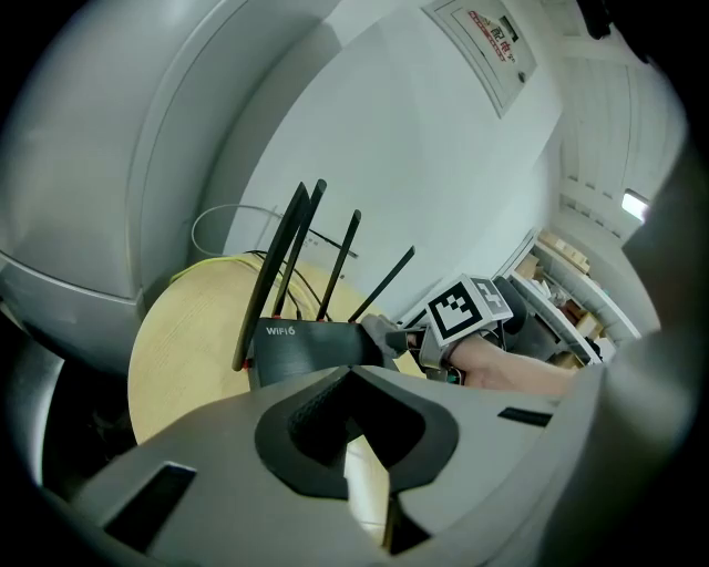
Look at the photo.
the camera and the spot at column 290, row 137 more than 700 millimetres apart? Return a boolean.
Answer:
false
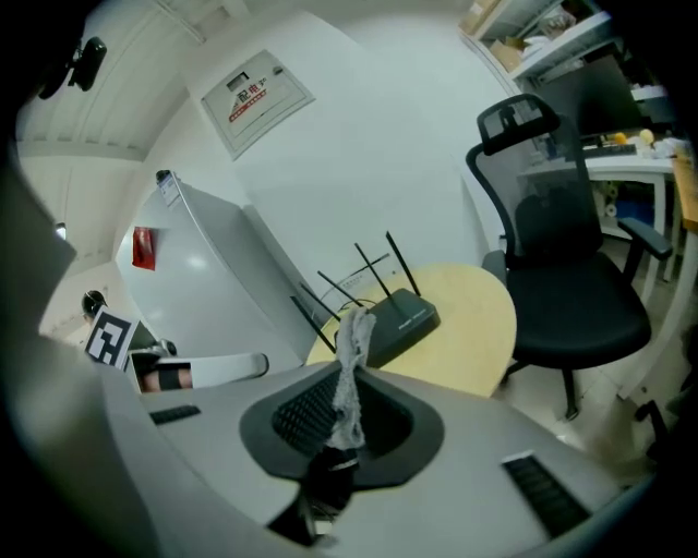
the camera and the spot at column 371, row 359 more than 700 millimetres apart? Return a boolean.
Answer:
false
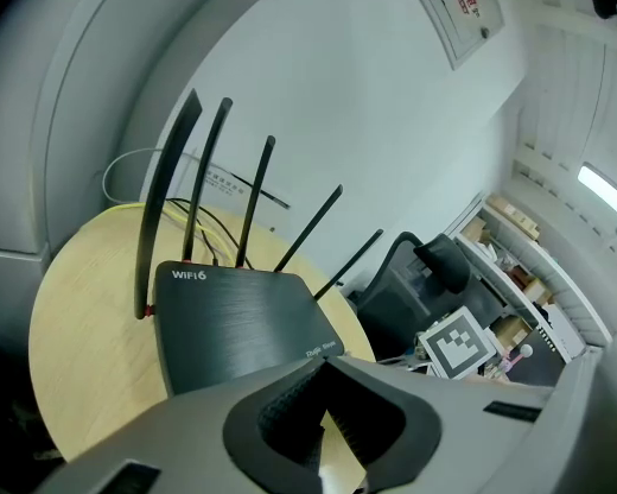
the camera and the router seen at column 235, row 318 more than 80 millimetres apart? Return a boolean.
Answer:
true
